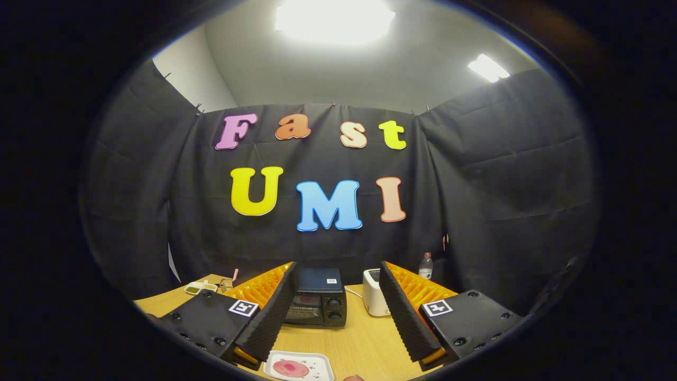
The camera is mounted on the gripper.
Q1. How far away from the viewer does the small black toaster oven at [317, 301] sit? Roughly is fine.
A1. Estimated at 383 mm.

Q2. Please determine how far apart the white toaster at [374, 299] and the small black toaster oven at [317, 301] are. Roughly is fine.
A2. The distance is about 189 mm.

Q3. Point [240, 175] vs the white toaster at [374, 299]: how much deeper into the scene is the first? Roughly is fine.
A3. Point [240, 175] is 454 mm farther back.

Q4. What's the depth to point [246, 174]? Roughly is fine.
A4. That's 914 mm.

